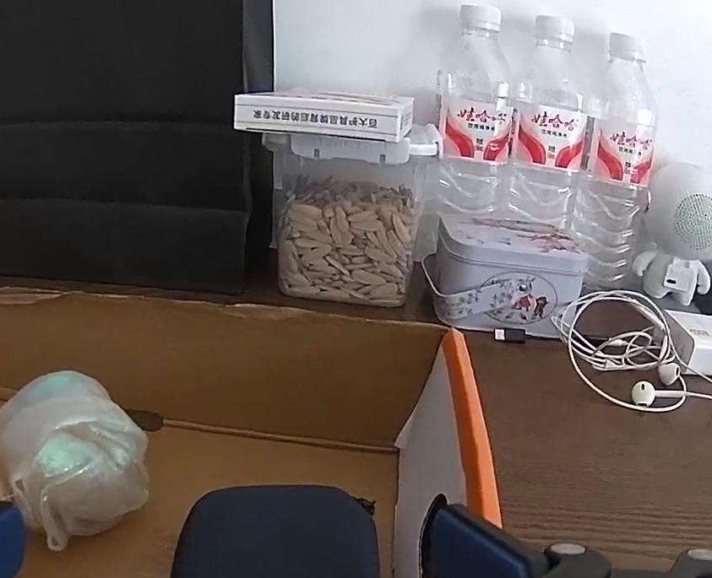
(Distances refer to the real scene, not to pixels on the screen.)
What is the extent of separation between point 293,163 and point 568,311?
0.218 m

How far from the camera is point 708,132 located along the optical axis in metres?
0.499

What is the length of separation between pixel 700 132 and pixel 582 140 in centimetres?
14.2

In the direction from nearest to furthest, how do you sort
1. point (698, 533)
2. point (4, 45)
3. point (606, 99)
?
point (698, 533)
point (4, 45)
point (606, 99)

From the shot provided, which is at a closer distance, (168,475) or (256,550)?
(256,550)

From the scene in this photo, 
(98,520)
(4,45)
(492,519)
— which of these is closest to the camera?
(492,519)

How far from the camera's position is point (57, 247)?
17.81 inches

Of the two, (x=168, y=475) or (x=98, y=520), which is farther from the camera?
(x=168, y=475)

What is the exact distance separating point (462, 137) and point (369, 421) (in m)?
0.264

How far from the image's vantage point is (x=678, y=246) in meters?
0.485

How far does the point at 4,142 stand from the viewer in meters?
0.425

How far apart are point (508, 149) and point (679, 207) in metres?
0.151

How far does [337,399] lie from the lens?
0.932 feet

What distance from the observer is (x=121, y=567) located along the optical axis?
0.207 meters

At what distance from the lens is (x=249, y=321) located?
0.889 ft

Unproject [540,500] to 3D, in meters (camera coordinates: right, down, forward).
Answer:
(0.090, 0.096, 0.276)

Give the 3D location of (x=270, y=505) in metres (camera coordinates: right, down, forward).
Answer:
(-0.029, 0.076, 0.210)

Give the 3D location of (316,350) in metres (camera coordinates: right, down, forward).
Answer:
(-0.017, 0.027, 0.275)

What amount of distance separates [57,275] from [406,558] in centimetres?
37.0

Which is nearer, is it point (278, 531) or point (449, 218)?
point (278, 531)

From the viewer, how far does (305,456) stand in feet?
0.930

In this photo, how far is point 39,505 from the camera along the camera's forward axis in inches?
7.42

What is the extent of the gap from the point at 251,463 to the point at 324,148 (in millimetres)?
212
